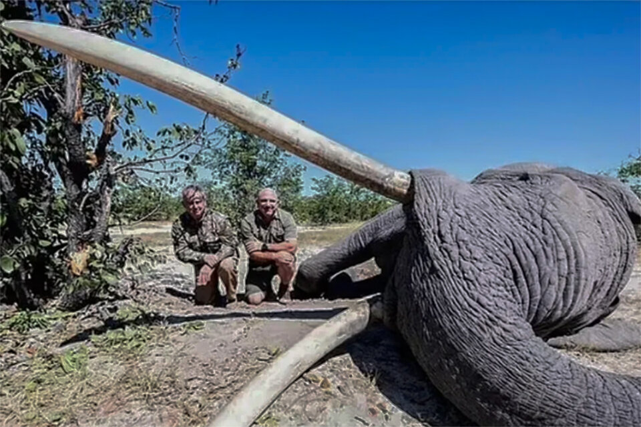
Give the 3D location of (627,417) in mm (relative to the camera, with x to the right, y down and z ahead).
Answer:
(1198, 795, 2146)

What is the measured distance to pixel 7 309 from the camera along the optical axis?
4.06 meters

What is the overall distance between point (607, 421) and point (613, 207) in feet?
3.80

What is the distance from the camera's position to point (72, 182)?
3980mm

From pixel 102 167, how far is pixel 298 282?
1.73 metres

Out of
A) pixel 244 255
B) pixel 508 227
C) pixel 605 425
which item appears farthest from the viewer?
pixel 244 255

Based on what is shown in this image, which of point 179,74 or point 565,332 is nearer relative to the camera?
point 179,74

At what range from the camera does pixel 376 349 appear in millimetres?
3098

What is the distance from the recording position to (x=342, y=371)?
2.87m

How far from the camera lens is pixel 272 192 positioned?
4543 millimetres

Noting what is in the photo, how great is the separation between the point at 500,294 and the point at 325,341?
812 mm

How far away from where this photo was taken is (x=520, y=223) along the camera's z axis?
2.56 metres

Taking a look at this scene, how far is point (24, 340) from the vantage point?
3426 millimetres

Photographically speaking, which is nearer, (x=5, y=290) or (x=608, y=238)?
(x=608, y=238)

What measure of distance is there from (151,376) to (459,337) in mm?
1569

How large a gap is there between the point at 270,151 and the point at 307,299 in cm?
724

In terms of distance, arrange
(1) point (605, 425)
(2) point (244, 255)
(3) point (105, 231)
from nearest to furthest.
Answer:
(1) point (605, 425)
(3) point (105, 231)
(2) point (244, 255)

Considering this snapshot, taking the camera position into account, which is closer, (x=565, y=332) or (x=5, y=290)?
(x=565, y=332)

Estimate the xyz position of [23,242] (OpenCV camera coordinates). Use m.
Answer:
(-2.03, 0.20, 3.77)

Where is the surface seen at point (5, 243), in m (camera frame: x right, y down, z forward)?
(-2.18, 0.21, 3.80)

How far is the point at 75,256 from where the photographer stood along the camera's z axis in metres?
3.86

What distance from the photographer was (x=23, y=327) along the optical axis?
3.58m

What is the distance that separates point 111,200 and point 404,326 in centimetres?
272
